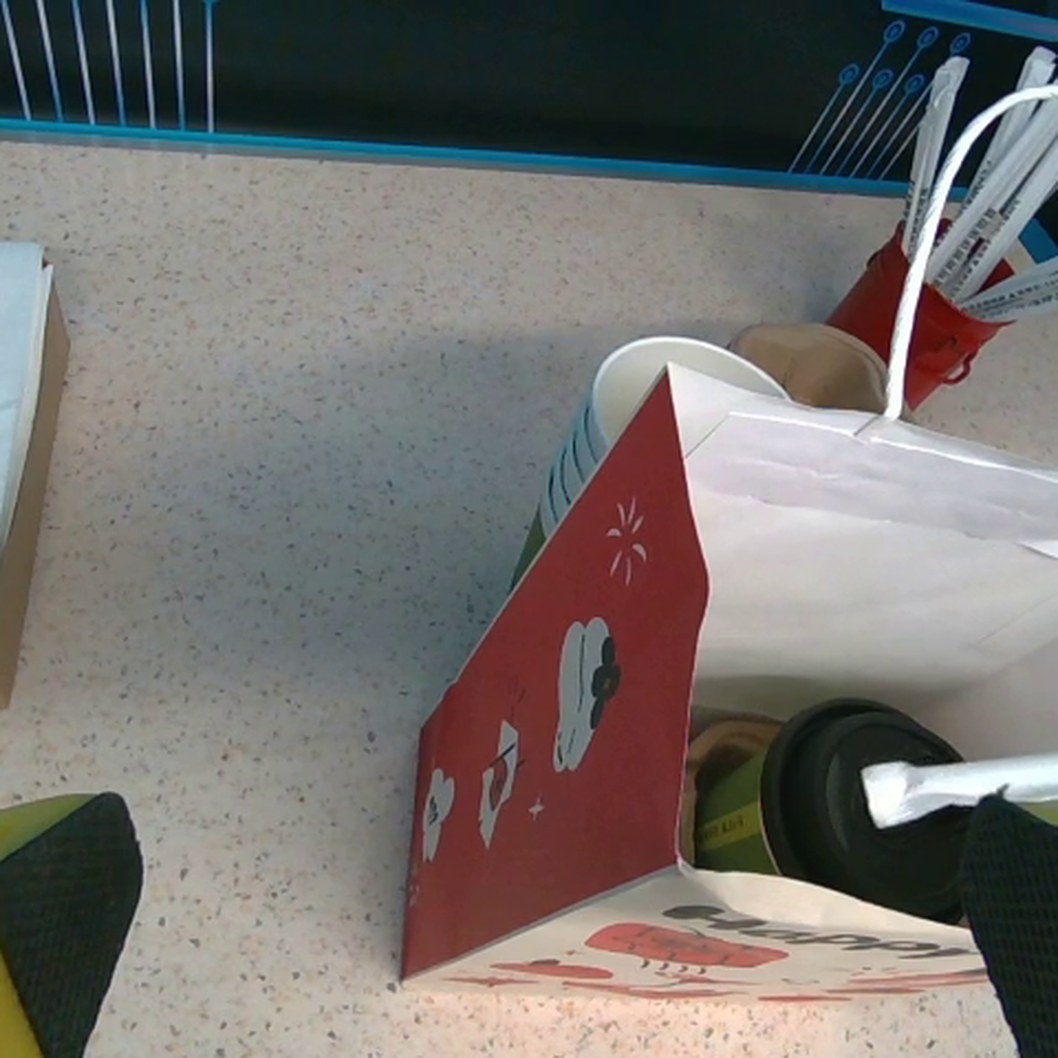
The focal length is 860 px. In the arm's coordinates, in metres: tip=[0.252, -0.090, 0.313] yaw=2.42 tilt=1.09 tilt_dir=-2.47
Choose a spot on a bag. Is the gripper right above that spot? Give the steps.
Bag: at (770, 556)
Going straight down, the gripper lands at: (306, 1017)
Offset right in the picture ≈ 0.112 m
Offset up in the picture ≈ 0.124 m
Picture right, in the arm's axes = (cos(yaw), sin(yaw)) = (cos(2.42), sin(2.42)) = (-0.751, 0.661)
Picture up, in the arm's axes = (-sin(yaw), cos(yaw)) = (-0.661, -0.751)
Move = offset right × picture right + offset up × picture up = 0.112 × (-0.751, 0.661) + 0.124 × (-0.661, -0.751) = (-0.166, -0.019) m
Target = tip + move = (0.252, -0.090) + (-0.166, -0.019) = (0.086, -0.109) m
Length of the move = √((-0.166)² + (-0.019)²) = 0.167 m
Lined up (within 0.02 m)? 0.167 ≥ 0.02, so no
